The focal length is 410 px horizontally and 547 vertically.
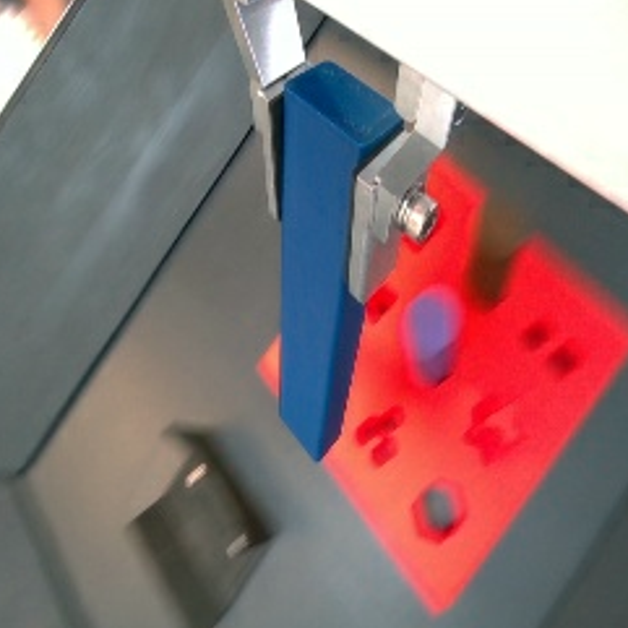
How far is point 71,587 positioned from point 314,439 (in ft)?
1.434

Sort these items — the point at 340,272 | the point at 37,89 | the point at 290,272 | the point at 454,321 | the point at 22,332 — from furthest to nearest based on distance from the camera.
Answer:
the point at 22,332
the point at 37,89
the point at 454,321
the point at 290,272
the point at 340,272

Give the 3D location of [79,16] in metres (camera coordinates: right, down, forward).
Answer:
(-0.266, -0.253, 0.453)

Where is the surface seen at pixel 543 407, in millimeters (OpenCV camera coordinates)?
(187, 57, 331)

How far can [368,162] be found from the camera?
0.121 meters

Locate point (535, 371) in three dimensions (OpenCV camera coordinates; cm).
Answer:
(18.4, 3.6, 33.7)

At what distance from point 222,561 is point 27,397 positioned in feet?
0.996

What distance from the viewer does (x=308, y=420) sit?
8.24 inches

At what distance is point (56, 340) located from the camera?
505mm

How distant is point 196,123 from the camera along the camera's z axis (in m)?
0.505

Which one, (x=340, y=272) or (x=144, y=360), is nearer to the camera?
(x=340, y=272)

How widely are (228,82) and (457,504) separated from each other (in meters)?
0.443

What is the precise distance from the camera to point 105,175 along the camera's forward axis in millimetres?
487

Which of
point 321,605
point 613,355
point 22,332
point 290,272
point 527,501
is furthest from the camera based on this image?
point 22,332

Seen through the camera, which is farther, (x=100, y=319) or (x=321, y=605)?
(x=100, y=319)

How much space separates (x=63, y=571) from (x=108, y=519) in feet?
0.246

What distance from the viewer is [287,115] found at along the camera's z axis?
0.429ft

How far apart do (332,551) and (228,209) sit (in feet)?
1.066

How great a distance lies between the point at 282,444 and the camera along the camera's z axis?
1.440 ft

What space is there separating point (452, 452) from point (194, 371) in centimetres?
29.9

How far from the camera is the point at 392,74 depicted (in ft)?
1.594

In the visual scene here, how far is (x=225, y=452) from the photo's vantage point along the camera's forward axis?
1.495 feet
